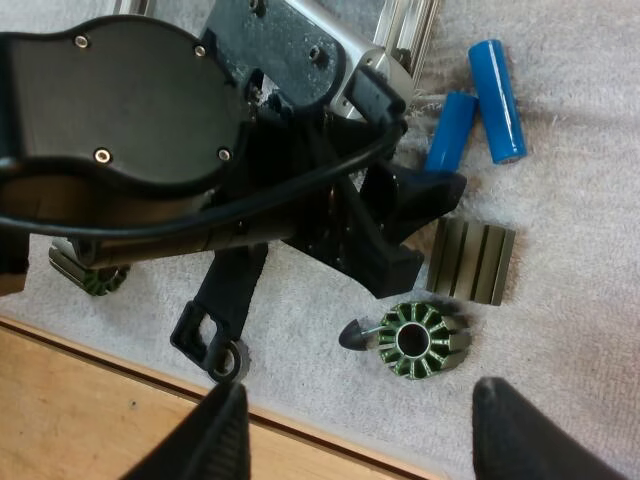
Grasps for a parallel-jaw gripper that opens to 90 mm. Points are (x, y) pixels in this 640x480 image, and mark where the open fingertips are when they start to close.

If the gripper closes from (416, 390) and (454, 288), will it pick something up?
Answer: Yes

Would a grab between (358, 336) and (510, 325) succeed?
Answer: Yes

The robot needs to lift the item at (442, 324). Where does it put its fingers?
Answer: [[392, 381], [473, 294]]

